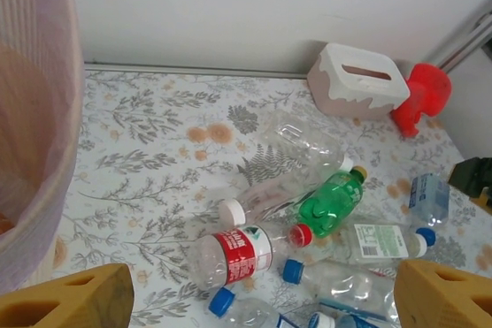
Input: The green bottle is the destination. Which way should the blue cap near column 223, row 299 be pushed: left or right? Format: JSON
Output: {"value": "right"}
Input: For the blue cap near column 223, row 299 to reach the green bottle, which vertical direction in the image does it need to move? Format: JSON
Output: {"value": "up"}
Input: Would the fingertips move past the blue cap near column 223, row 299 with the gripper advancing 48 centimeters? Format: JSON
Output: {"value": true}
